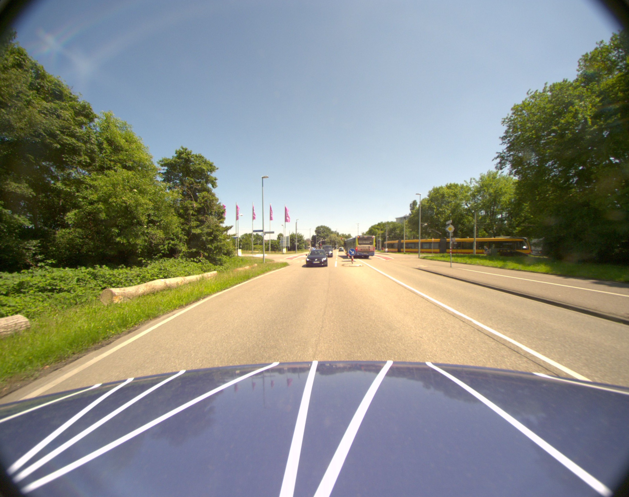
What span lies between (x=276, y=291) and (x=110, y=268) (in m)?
7.83

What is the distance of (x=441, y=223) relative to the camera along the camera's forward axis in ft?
232

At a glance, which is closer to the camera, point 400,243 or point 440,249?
point 440,249

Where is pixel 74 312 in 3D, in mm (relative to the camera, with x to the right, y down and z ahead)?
(-6573, 1665, 6027)

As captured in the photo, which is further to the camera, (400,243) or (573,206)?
(400,243)

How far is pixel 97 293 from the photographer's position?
7.26m

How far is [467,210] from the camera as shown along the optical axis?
58.0 metres

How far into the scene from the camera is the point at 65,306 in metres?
5.85

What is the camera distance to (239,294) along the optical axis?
8.13 meters

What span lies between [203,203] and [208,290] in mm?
10920

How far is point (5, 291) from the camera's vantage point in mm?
6222

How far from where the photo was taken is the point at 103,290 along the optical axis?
7.63m

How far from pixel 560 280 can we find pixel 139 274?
18298 millimetres

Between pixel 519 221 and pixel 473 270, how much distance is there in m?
53.5

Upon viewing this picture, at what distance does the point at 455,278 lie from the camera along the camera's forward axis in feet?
38.2

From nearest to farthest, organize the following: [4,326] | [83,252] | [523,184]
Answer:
[4,326]
[83,252]
[523,184]

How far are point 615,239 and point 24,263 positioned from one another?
3270cm

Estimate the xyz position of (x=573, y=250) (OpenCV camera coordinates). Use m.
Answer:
(22.32, -0.05, 19.13)

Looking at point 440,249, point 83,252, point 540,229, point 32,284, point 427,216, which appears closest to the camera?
point 32,284

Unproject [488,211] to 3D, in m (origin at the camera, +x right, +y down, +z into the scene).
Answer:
(38.66, -8.69, 49.34)

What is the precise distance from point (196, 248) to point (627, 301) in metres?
20.4

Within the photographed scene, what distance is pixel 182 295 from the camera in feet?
24.8
